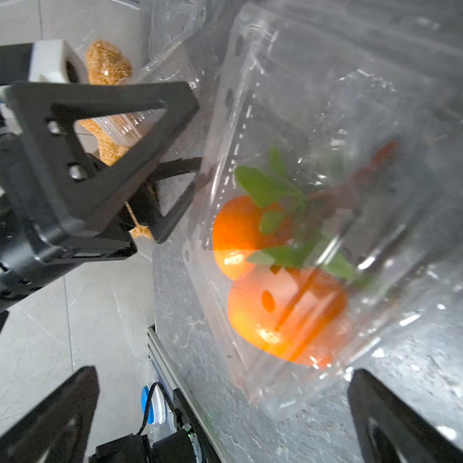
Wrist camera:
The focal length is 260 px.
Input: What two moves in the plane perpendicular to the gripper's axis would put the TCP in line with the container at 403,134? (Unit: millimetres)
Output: Right 88 millimetres, up 71 millimetres.
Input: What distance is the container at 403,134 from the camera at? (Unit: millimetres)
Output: 130 millimetres.
